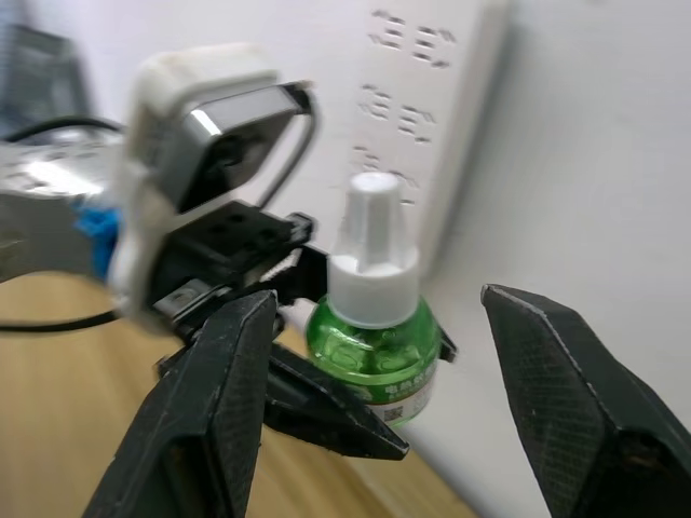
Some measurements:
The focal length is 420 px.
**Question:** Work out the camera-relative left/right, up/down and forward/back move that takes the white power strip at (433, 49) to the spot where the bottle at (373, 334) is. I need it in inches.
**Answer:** 1.5 to the left; 5.3 down; 3.8 back

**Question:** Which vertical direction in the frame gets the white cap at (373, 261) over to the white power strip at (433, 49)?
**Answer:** up

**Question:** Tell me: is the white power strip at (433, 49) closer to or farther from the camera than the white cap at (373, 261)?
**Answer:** farther

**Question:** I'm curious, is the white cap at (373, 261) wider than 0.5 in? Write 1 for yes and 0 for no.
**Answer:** 1

